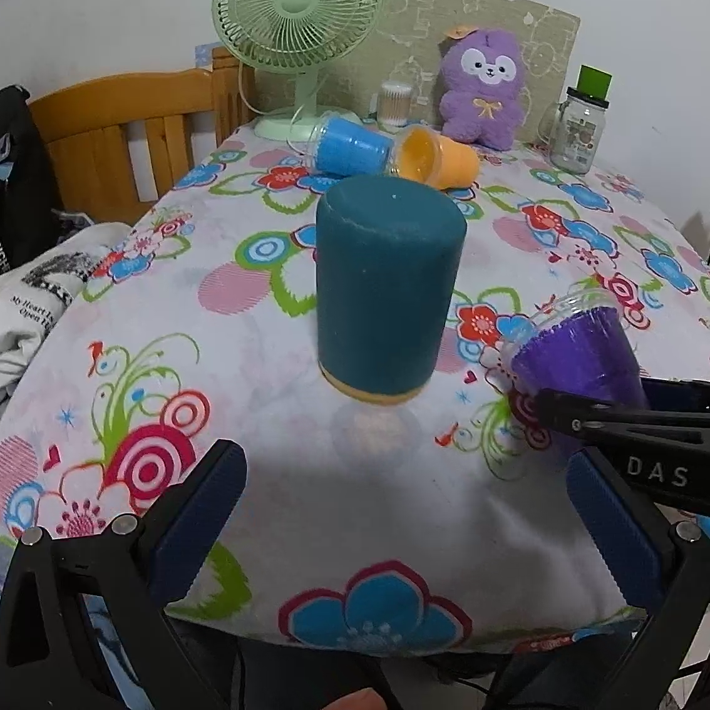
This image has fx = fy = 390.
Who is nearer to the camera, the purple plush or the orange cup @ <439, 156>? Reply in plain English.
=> It's the orange cup.
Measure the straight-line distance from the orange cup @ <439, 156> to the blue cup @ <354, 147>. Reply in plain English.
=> About 0.091 m apart.
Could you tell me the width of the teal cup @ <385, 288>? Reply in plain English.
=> Approximately 0.060 m.
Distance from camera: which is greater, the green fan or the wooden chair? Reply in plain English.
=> The wooden chair is the farther one.
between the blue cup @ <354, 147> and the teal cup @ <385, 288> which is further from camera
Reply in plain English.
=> The blue cup lies farther out.
